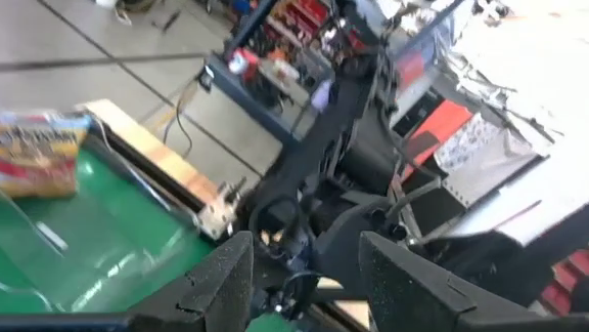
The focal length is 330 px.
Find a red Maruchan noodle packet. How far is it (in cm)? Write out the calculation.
Pixel: (20, 147)
Edges: (24, 196), (26, 113)
Span in the image = √((26 − 24)² + (196 − 113)²) = 83 px
Actual span ≈ 10.1 cm
Distance from the camera = focal length × actual span / span in the image = 330 × 10.1 / 83 = 40.2 cm
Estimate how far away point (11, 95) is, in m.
1.758
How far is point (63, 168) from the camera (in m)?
0.437
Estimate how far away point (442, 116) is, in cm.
481.5
